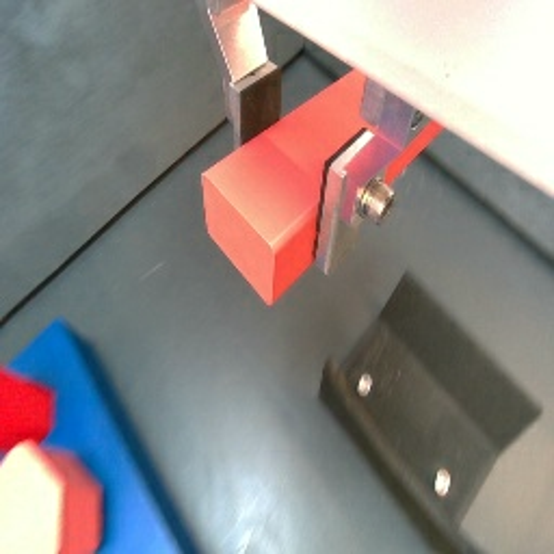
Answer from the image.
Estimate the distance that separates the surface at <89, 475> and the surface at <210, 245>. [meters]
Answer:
around 0.186 m
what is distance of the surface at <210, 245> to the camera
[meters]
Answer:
around 0.350 m
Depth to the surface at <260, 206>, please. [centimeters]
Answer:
around 12.6 cm
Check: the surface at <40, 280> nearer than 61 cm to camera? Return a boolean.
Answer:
true
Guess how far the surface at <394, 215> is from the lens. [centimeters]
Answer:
around 34.7 cm
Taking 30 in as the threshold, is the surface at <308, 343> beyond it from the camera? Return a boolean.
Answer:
false
